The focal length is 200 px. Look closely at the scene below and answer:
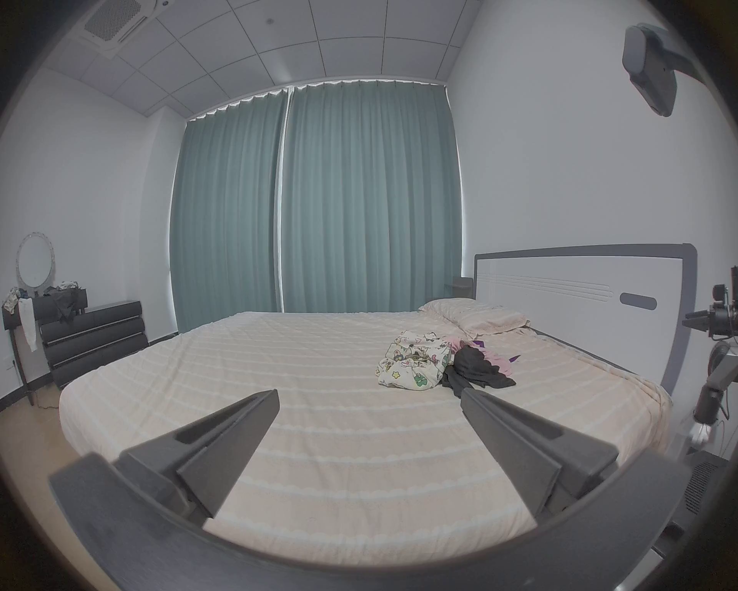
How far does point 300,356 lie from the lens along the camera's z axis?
77.0 cm

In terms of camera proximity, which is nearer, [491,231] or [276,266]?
[491,231]

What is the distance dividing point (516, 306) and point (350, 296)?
4.497 ft

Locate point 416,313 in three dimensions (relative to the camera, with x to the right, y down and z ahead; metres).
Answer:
(0.357, 0.135, 1.472)

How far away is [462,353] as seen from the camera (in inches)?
23.96

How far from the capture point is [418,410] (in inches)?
17.66

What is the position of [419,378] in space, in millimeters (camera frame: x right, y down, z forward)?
(152, 245, 553)

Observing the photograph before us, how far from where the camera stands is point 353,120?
1.638 meters

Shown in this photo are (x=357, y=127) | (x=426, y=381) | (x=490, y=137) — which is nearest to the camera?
(x=426, y=381)

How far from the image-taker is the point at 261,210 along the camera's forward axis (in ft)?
5.769

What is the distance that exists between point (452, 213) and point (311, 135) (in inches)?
64.55

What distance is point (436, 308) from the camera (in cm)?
138.2

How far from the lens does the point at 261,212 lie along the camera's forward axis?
1.762 metres

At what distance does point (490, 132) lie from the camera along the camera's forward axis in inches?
42.64

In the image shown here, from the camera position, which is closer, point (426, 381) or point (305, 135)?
point (426, 381)

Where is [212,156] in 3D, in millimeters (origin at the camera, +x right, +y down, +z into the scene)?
(-1820, -1615, 1647)

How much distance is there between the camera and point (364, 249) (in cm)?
183.3

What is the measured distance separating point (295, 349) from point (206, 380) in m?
0.384

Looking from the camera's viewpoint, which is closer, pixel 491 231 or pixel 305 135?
pixel 491 231

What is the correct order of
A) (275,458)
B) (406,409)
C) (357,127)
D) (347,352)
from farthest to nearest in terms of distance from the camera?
(357,127), (347,352), (406,409), (275,458)

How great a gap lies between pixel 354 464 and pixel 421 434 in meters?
0.157

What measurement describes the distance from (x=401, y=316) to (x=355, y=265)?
71.2cm

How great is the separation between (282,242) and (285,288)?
1.481 feet
